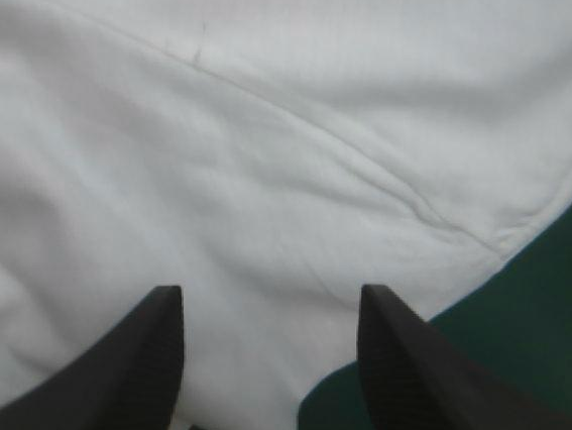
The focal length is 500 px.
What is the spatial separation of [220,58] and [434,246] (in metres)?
0.088

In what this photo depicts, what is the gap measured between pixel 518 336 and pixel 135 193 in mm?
135

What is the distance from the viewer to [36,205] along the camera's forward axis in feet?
0.468

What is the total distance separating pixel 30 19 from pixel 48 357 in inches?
3.90

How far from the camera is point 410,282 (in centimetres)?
16.2

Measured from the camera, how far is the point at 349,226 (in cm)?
15.7

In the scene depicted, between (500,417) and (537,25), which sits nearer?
(500,417)

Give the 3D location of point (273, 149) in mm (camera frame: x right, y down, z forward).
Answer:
(-4, -20, 150)

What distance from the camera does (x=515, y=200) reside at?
16.3 centimetres

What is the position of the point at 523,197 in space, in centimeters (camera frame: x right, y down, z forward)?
(7.6, -0.6, 16.3)

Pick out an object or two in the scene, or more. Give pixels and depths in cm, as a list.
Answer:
- T-shirt (254,123): 14.7 cm
- cover (446,259): 16.3 cm

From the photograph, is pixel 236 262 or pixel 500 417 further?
pixel 236 262

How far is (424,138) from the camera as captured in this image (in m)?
0.155

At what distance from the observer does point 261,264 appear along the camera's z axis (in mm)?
156

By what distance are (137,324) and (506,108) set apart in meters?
0.127

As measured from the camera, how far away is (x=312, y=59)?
0.474 feet

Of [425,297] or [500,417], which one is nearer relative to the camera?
[500,417]

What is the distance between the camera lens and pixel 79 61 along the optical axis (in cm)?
13.6
